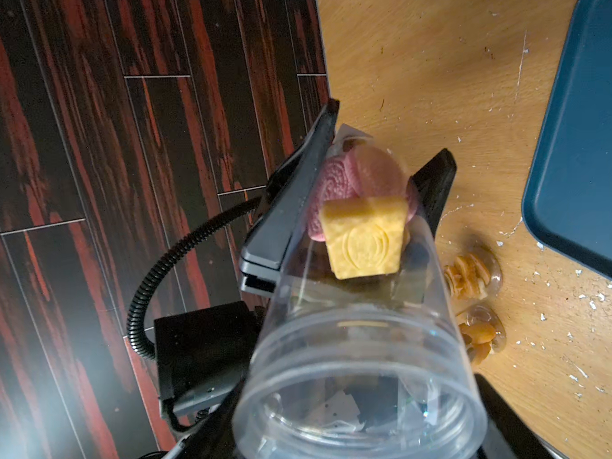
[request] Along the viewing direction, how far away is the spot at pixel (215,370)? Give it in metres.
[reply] Depth: 0.213 m.
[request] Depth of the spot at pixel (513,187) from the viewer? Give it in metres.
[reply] Estimated at 0.298 m.
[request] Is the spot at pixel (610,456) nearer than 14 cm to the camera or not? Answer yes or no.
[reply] No.
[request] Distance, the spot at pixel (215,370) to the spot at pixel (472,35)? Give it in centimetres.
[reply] Roughly 38.8 cm in a straight line.
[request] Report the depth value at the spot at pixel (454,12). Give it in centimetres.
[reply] About 32.2 cm.
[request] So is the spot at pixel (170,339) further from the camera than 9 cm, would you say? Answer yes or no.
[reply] Yes.
